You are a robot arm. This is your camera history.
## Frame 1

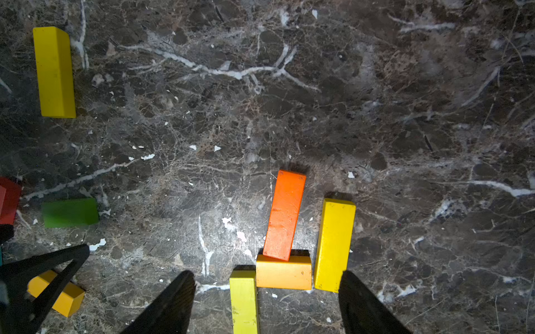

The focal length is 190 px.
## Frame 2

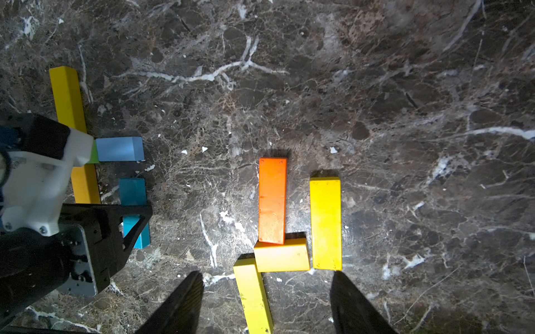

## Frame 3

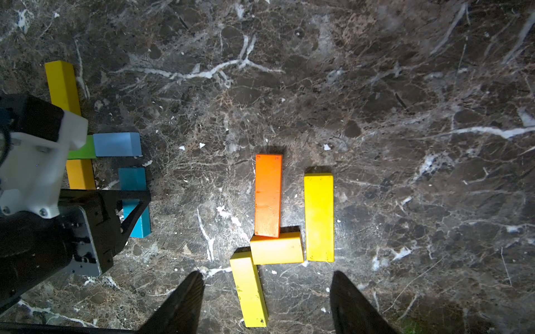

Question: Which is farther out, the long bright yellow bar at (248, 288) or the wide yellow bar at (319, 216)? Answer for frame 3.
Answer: The long bright yellow bar, it's more distant.

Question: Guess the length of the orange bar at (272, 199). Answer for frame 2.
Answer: It's 89 mm long.

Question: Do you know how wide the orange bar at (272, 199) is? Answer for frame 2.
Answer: 30 mm wide.

